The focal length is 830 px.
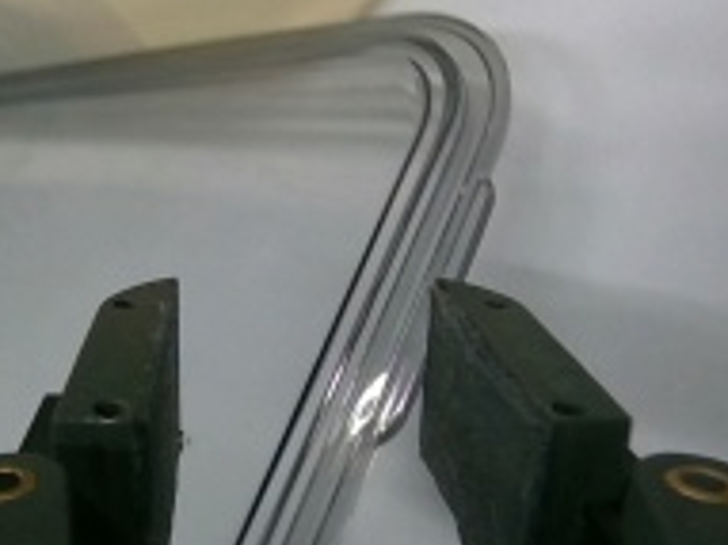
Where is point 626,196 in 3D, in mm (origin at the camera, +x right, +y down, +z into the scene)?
(38, -11, 130)

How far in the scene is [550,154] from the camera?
0.141 m

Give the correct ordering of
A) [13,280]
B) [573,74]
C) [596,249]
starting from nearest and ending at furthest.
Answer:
[596,249] → [573,74] → [13,280]

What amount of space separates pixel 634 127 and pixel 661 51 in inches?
0.60

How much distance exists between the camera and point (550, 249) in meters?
0.131

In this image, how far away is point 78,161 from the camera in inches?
8.28

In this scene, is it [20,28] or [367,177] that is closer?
[367,177]

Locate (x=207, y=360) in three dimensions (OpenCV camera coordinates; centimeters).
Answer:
(-2.9, 1.6, 14.8)

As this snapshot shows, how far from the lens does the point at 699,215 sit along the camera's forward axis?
0.124 metres

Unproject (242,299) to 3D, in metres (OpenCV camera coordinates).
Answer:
(-0.023, 0.005, 0.155)

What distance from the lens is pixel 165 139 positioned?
0.641 ft

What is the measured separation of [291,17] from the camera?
17.5 centimetres

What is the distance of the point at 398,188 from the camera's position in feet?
0.474

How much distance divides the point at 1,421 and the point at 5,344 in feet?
0.071

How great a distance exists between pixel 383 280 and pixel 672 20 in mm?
64

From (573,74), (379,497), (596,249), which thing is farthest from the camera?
(573,74)

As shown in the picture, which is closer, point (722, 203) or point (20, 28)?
point (722, 203)

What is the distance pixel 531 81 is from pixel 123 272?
9.1cm

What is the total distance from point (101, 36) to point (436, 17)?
0.282 feet

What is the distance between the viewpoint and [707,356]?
0.112 metres

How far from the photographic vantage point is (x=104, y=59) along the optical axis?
0.230 m

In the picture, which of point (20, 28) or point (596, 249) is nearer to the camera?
point (596, 249)

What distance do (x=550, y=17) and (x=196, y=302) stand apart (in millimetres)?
84
